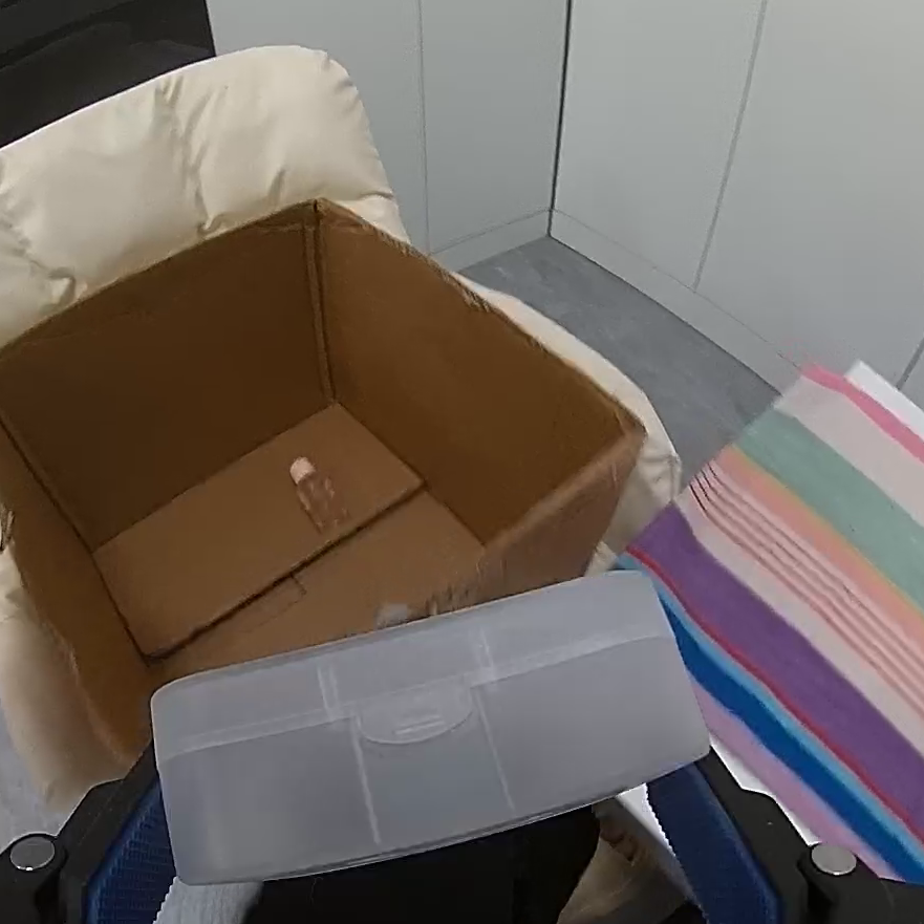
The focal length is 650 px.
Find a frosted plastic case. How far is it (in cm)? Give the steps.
Location: (478, 720)
Edges: (398, 626), (452, 842)
Size in the image = √((452 − 398)² + (842 − 626)²) = 223 px
Physical size ≈ 3.0 cm
Depth = focal length × physical size / size in the image = 650 × 3.0 / 223 = 8.7 cm
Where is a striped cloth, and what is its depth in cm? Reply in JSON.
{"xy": [829, 563], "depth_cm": 44.5}
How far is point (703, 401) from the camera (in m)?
1.15
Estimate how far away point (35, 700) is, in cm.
32.4
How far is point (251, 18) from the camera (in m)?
0.68
